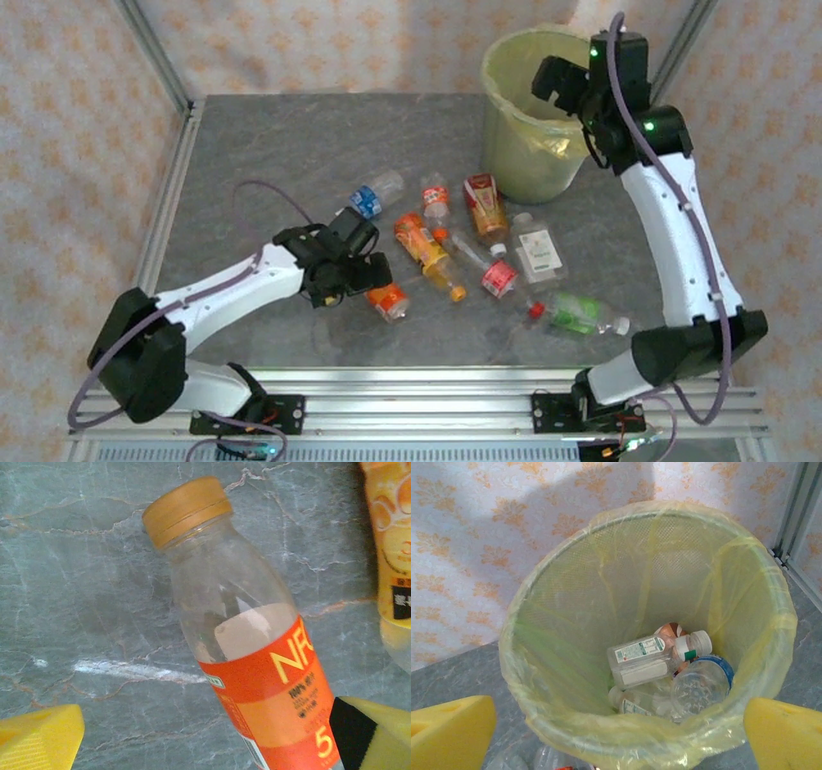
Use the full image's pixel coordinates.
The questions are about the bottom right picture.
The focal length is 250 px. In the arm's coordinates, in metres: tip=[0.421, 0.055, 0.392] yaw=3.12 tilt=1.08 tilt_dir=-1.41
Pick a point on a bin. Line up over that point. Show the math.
Bin: at (571, 609)
Where the gripper would land: (662, 740)
Error right in the image ≈ -0.124 m
Error up in the image ≈ 0.180 m
Image right, in the arm's axes = (cos(yaw), sin(yaw)) = (cos(3.12), sin(3.12)) = (-1.000, 0.022)
Image up, in the arm's axes = (-sin(yaw), cos(yaw)) = (-0.022, -1.000)
Move = error right × image right + error up × image up = -0.124 × (-1.000, 0.022) + 0.180 × (-0.022, -1.000) = (0.120, -0.183) m
Target = tip + move = (0.421, 0.055) + (0.120, -0.183) = (0.541, -0.128) m
Length of the move = √(0.120² + (-0.183)²) = 0.219 m
Lined up to begin with (within 0.02 m)? 0.219 ≥ 0.02, so no
